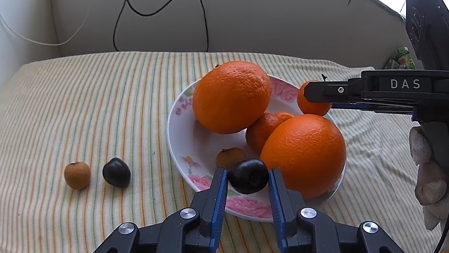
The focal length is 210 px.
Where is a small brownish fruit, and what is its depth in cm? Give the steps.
Location: (230, 157)
Edges: (215, 164), (242, 149)
Apparent size = √((242 − 215)² + (164 − 149)²) = 31 px
Actual size ≈ 2.6 cm
Depth = focal length × actual size ÷ apparent size = 210 × 2.6 ÷ 31 = 17.6 cm
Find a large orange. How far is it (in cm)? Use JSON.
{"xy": [231, 96], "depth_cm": 15.5}
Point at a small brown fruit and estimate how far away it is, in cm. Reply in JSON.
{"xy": [77, 175], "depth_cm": 12.5}
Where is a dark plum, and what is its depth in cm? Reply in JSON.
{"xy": [116, 172], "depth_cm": 14.1}
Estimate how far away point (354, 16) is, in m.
0.526
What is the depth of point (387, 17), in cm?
54.4
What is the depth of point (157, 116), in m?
0.211
